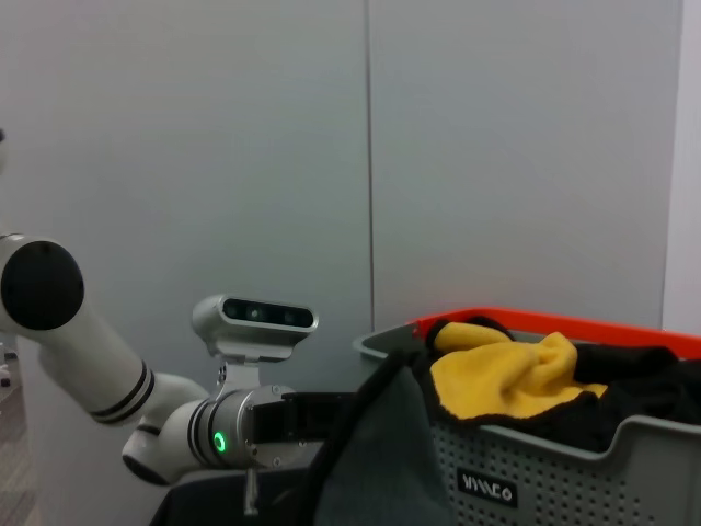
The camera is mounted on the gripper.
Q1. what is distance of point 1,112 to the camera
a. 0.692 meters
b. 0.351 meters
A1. a

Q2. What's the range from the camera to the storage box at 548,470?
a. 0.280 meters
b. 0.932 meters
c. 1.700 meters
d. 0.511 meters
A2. d

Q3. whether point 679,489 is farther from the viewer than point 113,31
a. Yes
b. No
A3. b

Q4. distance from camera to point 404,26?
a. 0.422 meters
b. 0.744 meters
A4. b

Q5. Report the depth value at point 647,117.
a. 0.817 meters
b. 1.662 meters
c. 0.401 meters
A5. a

